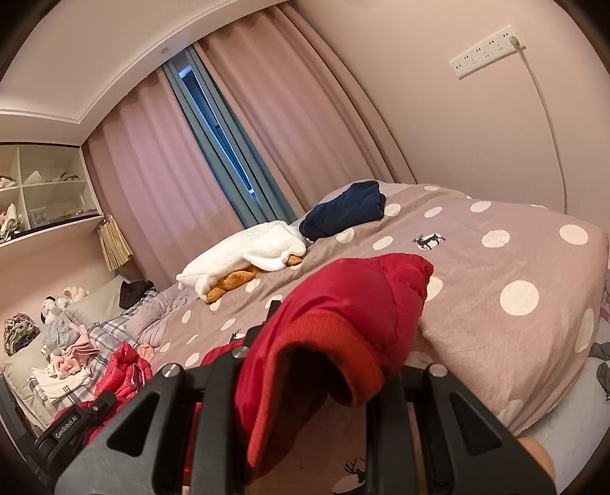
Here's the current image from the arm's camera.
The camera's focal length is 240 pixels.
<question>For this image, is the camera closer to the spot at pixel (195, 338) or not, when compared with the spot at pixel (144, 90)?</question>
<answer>Yes</answer>
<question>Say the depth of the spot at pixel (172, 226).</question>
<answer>I'd say 159 cm.</answer>
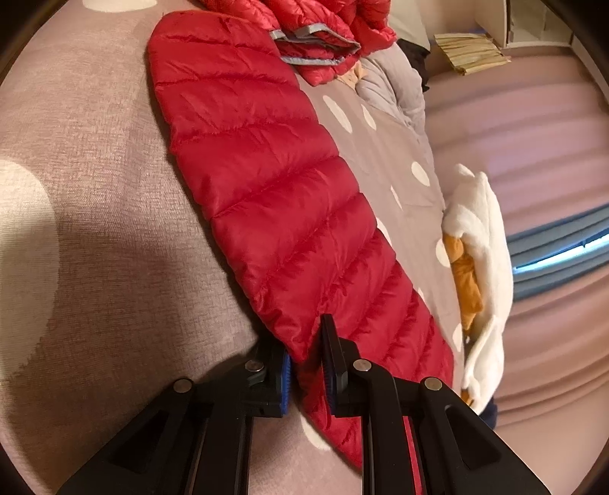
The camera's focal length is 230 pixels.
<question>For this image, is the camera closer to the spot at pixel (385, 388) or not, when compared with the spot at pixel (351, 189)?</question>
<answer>Yes</answer>
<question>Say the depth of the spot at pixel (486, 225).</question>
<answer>I'd say 43 cm.</answer>
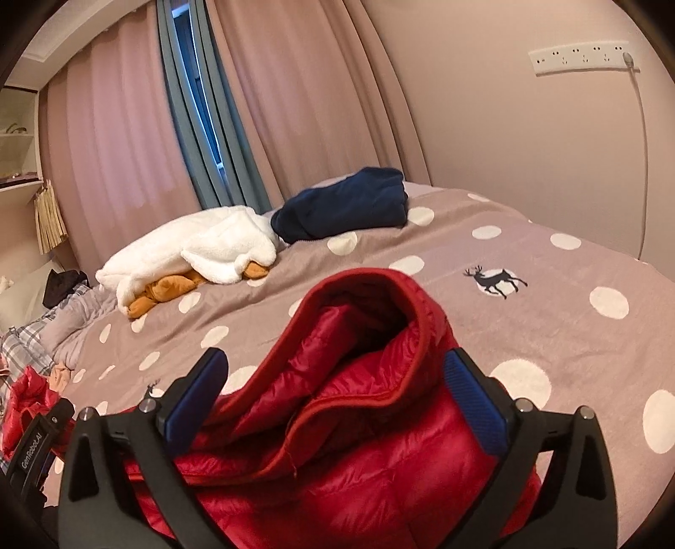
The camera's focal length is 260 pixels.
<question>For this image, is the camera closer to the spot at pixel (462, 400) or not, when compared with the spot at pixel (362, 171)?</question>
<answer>Yes</answer>
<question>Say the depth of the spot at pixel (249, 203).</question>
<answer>I'd say 120 cm.</answer>
